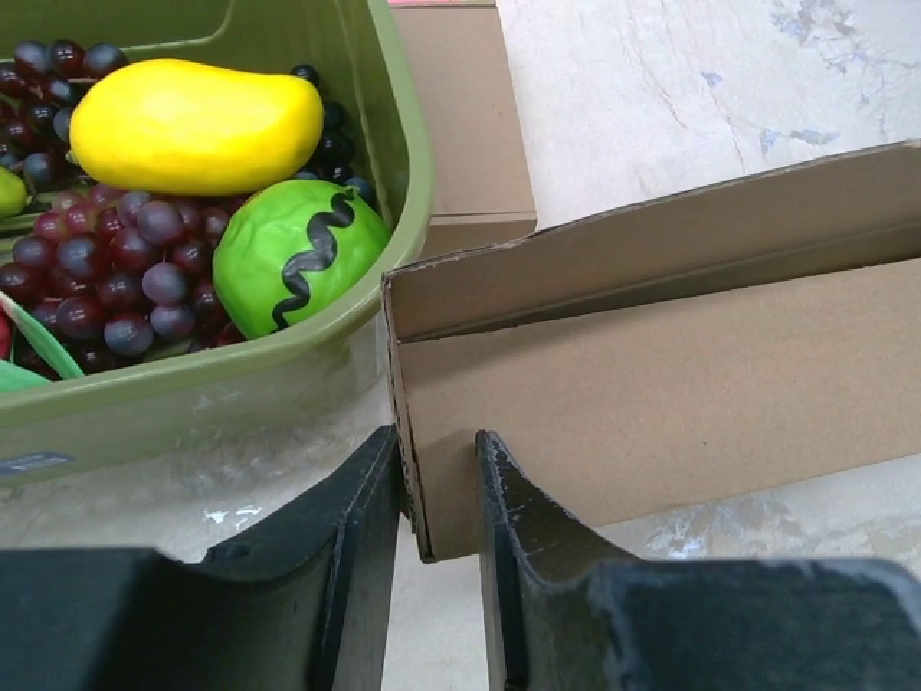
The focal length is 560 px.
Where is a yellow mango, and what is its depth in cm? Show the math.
Location: (167, 125)
Edges: (187, 195), (204, 65)
Apparent size = √((204 − 187)² + (195 − 65)²) = 131 px
Physical size ≈ 6.3 cm
Depth = focal length × physical size / apparent size = 560 × 6.3 / 131 = 26.9 cm
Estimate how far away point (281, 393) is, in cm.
23.4
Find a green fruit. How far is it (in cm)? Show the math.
Location: (305, 238)
Edges: (218, 294), (367, 204)
Apparent size = √((367 − 218)² + (294 − 204)²) = 174 px
Physical size ≈ 7.3 cm
Depth = focal length × physical size / apparent size = 560 × 7.3 / 174 = 23.5 cm
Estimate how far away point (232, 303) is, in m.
0.233
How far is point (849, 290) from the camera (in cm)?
17.6
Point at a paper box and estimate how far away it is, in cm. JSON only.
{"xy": [705, 344], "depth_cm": 16.8}
